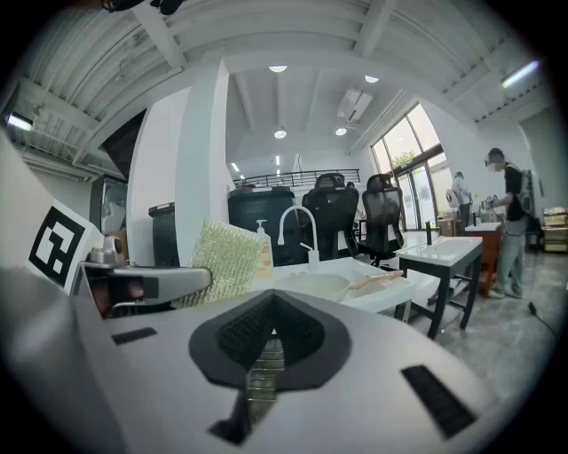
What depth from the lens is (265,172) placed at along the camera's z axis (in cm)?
536.4

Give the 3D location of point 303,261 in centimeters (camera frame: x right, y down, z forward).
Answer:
(17.6, 25.9, 95.7)

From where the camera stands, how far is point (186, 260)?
1.825 feet

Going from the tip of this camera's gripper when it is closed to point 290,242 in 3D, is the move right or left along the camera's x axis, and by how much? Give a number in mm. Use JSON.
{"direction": "right", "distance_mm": 88}

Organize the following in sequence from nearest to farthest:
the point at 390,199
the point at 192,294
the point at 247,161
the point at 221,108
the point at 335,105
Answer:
the point at 192,294
the point at 221,108
the point at 390,199
the point at 335,105
the point at 247,161

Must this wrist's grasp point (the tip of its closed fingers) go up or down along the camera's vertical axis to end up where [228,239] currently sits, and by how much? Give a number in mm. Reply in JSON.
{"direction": "up", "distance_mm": 35}

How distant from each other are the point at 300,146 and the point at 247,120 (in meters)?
2.400

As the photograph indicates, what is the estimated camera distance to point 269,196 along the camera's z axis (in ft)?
2.972

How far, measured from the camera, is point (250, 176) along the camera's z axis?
5373 millimetres

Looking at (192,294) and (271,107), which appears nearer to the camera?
(192,294)

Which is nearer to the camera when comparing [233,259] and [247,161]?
[233,259]

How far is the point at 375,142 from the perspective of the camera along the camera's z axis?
443.1cm

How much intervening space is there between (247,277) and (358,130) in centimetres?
669.9

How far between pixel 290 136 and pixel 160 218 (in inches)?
223.93

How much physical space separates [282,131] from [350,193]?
5046mm

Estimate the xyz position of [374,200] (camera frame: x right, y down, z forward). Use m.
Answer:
(0.931, -0.247, 1.143)

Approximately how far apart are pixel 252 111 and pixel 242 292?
231.86 inches

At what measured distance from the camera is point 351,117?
374.6 cm

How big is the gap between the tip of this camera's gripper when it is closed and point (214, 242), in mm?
99

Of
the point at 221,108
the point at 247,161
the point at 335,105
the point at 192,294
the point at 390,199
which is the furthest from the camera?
the point at 247,161

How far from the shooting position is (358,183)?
5.351 m

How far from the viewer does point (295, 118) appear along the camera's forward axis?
4.309 meters

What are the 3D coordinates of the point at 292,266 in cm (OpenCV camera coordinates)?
(7.7, 23.5, 75.4)

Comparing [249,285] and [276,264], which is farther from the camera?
[276,264]

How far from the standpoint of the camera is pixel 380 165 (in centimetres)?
474.2

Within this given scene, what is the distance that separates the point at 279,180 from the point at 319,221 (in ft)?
15.774

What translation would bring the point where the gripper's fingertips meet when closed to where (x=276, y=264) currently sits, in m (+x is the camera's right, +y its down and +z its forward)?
(-0.011, 0.212, 0.787)
